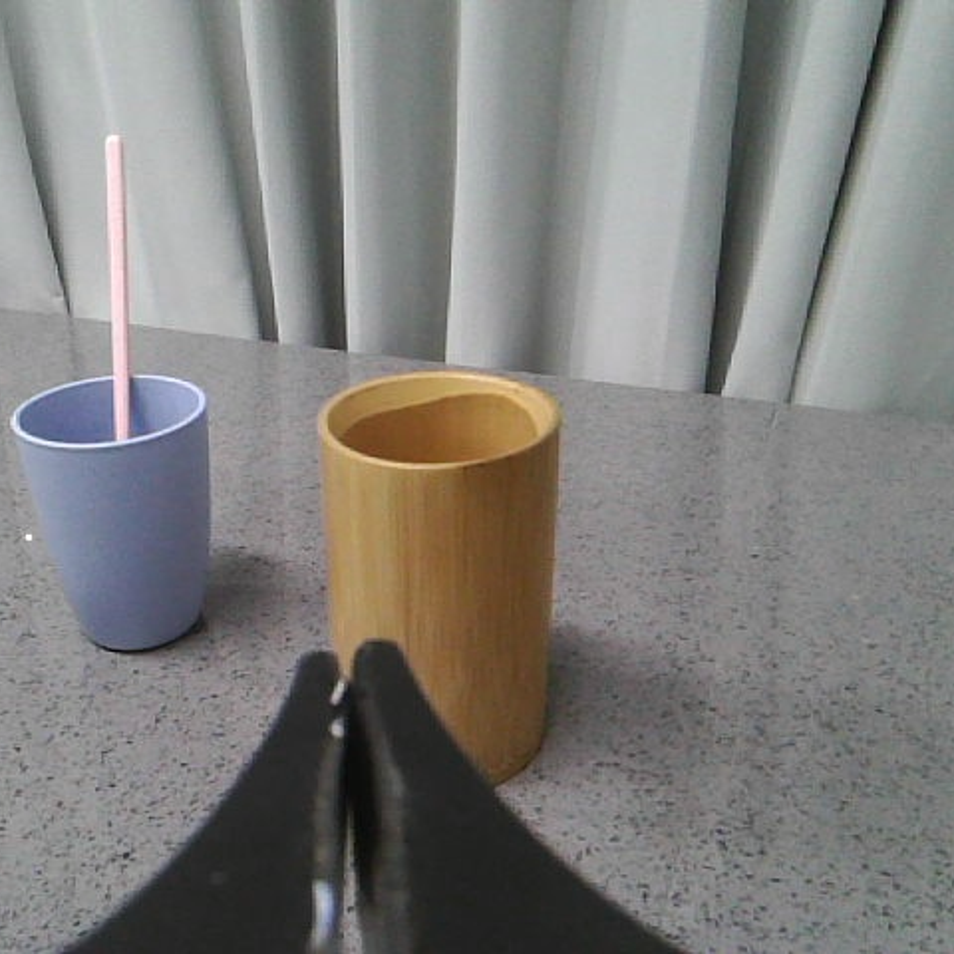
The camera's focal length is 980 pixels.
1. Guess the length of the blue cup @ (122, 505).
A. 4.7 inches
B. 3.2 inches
A. 4.7 inches
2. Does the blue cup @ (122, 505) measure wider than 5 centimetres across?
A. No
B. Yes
B. Yes
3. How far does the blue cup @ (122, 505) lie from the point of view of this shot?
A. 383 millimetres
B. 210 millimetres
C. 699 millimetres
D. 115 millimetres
A. 383 millimetres
